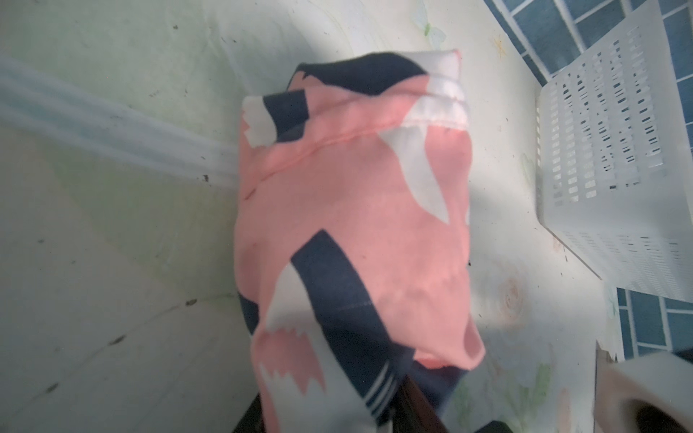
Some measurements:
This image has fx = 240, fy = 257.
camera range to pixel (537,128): 32.3 cm
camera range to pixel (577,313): 32.4 cm
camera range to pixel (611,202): 22.7 cm
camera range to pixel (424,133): 6.7 cm
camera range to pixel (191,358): 8.9 cm
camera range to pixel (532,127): 31.4 cm
